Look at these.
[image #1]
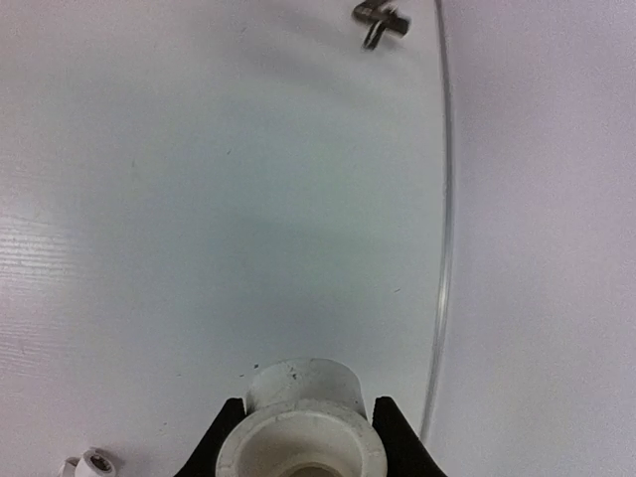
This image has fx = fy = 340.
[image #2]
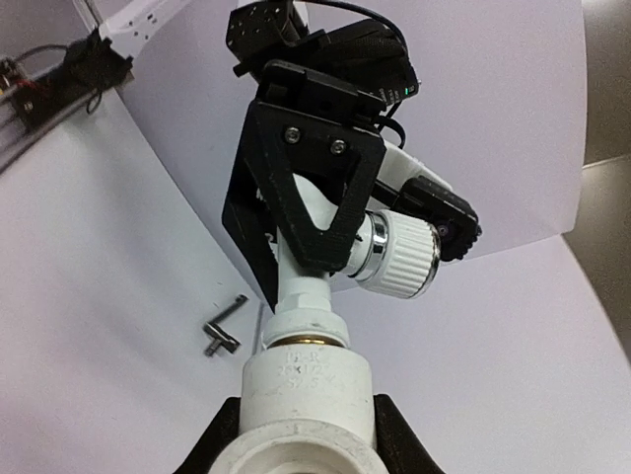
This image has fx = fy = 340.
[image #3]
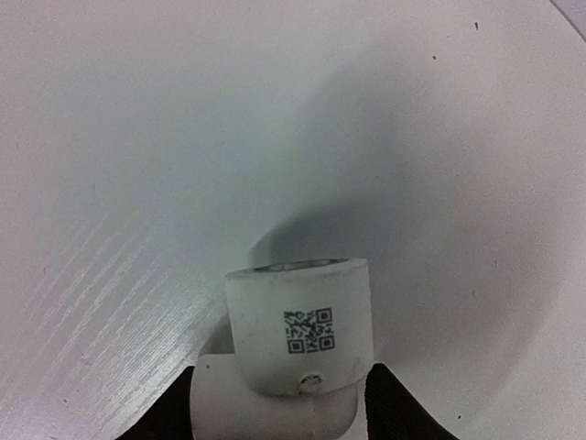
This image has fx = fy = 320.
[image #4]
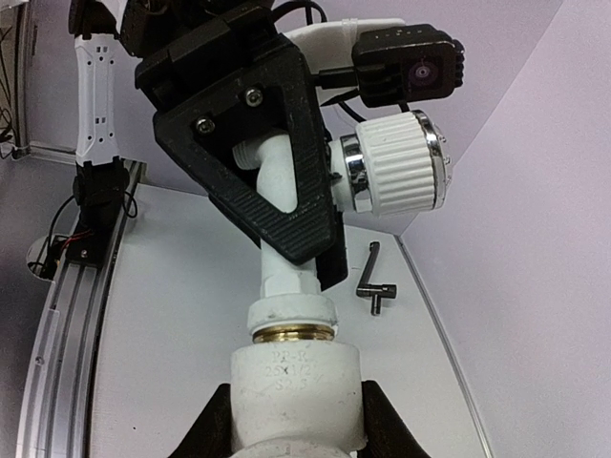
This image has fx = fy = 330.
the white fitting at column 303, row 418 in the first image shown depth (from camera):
71mm
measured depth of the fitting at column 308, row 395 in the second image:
71mm
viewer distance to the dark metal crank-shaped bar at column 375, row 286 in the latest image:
682mm
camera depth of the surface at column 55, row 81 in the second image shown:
383mm
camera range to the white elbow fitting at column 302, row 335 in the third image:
64mm
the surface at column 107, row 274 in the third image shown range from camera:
99mm
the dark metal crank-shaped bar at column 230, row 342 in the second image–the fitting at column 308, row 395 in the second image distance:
663mm
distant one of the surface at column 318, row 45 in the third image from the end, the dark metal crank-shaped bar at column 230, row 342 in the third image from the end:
the dark metal crank-shaped bar at column 230, row 342 in the third image from the end
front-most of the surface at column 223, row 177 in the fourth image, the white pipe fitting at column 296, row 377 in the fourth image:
the white pipe fitting at column 296, row 377 in the fourth image
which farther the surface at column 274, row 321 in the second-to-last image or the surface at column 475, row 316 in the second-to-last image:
the surface at column 475, row 316 in the second-to-last image
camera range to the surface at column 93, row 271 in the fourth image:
467mm
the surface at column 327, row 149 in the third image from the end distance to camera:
147mm
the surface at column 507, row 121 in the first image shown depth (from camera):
489mm
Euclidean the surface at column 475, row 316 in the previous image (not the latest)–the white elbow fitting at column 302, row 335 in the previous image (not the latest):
81mm
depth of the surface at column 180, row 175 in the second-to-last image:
103mm
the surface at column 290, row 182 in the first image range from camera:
385mm
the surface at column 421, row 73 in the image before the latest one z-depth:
113mm
